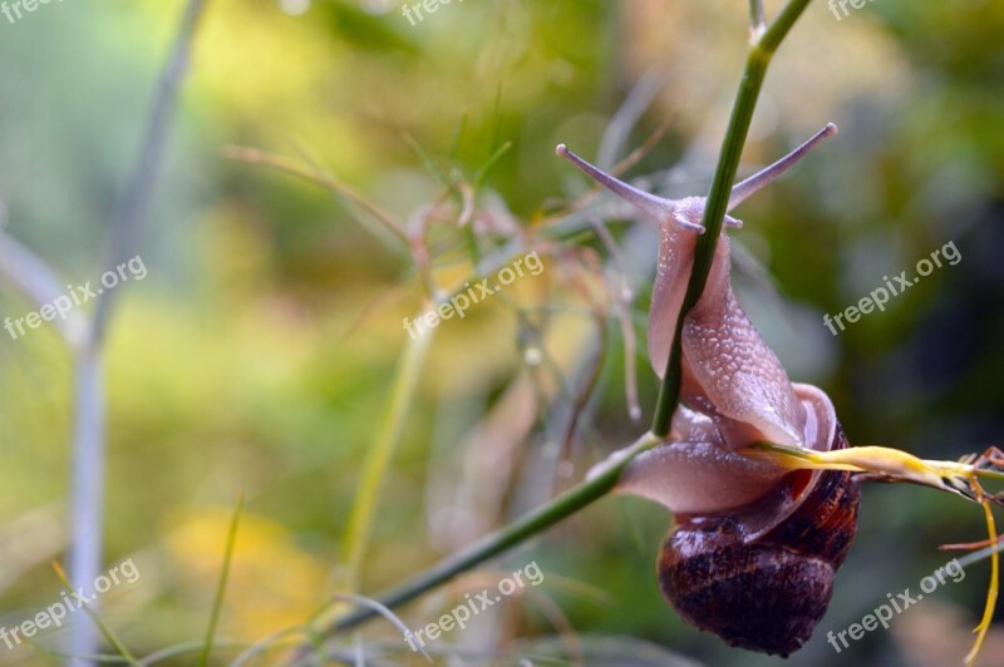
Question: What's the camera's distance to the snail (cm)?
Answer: 18.0

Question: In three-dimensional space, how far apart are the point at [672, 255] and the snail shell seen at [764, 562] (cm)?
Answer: 3.7

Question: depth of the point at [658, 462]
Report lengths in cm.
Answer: 18.1

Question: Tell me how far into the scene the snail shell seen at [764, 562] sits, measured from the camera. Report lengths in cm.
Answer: 17.5

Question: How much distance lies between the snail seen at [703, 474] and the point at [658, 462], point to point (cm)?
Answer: 0.6

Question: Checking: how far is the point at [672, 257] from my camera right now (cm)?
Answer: 17.5

